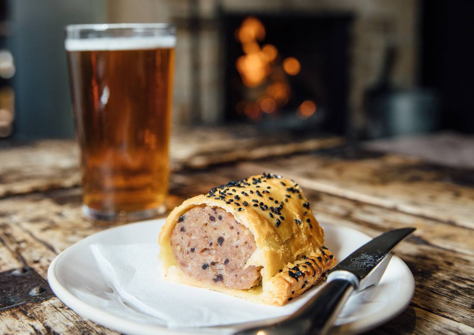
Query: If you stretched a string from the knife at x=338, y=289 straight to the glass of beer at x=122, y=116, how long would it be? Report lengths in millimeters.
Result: Approx. 260 mm
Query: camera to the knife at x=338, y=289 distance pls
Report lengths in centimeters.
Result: Approx. 41 cm
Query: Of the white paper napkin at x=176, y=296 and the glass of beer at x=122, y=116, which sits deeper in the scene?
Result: The glass of beer
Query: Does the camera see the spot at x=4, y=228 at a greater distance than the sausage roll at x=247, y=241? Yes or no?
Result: Yes
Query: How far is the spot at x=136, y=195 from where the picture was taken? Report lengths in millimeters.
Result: Approx. 613 mm
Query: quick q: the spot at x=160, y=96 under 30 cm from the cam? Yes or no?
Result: No
